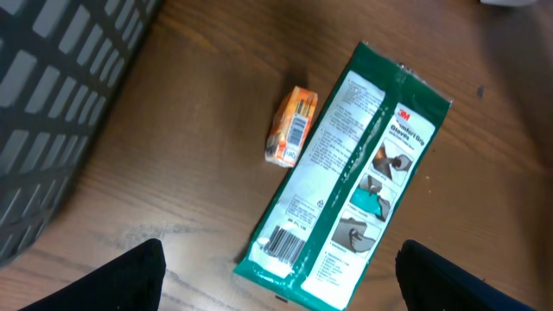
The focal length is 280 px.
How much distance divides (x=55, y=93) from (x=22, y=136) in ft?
0.096

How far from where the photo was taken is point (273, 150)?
275mm

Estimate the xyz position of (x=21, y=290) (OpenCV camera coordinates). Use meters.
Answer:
(-0.247, 0.130, 0.268)

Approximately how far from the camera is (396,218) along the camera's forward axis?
34.9cm

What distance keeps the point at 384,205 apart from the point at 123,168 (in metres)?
0.289

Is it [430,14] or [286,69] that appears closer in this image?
[286,69]

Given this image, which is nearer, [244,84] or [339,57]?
[244,84]

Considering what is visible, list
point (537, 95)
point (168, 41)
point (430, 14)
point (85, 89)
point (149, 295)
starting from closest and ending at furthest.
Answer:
point (149, 295)
point (85, 89)
point (168, 41)
point (430, 14)
point (537, 95)

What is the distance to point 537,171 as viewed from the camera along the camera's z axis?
0.395m

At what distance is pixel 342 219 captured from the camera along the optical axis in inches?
12.40

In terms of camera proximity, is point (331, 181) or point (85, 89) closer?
point (85, 89)

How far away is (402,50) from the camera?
0.355m

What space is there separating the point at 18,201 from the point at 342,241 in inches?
11.08

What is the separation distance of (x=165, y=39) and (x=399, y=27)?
0.284 m

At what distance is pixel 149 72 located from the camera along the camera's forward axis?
293 mm

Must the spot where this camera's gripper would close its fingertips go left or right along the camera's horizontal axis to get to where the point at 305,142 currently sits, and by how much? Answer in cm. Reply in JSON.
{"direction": "right", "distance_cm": 3.2}

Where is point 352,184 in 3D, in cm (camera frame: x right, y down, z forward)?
(8.4, 3.2, 31.9)

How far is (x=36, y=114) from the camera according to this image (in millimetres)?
153

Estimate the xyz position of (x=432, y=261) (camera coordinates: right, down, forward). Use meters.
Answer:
(0.042, 0.029, 0.076)

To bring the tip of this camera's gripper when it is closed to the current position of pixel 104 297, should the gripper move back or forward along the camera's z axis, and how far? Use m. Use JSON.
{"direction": "back", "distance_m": 0.029}

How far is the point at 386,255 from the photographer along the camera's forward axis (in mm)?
345

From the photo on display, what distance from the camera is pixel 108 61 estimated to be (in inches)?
8.35

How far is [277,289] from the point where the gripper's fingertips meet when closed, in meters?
0.238

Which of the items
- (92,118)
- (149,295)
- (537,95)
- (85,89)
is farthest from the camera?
(537,95)

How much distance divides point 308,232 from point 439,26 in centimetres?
31.8

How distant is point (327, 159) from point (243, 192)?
0.100 meters

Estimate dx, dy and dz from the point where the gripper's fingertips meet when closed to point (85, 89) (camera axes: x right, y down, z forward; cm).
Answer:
(-13.4, -8.0, 10.0)
